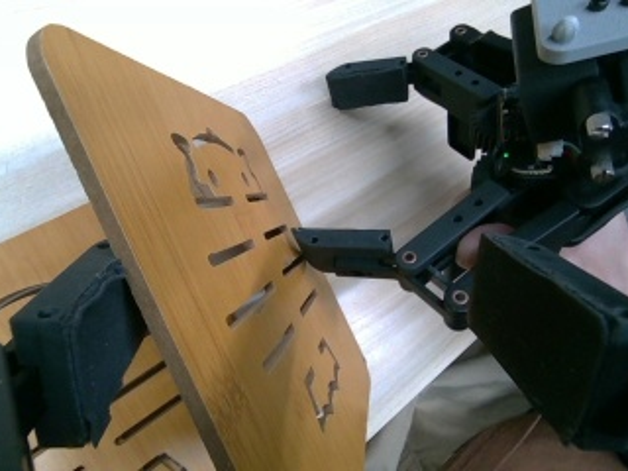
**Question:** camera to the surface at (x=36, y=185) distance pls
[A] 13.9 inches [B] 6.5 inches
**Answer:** B

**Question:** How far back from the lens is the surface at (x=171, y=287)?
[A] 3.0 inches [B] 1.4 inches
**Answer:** A

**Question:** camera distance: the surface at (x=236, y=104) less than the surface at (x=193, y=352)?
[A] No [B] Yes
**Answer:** A

